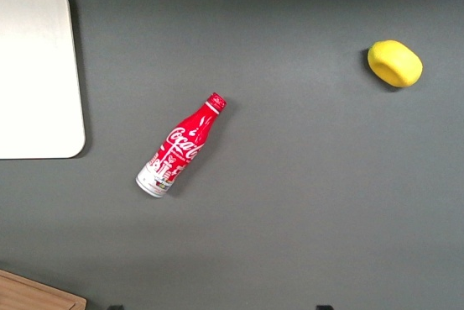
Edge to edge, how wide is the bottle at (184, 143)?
I'd say 2 in.
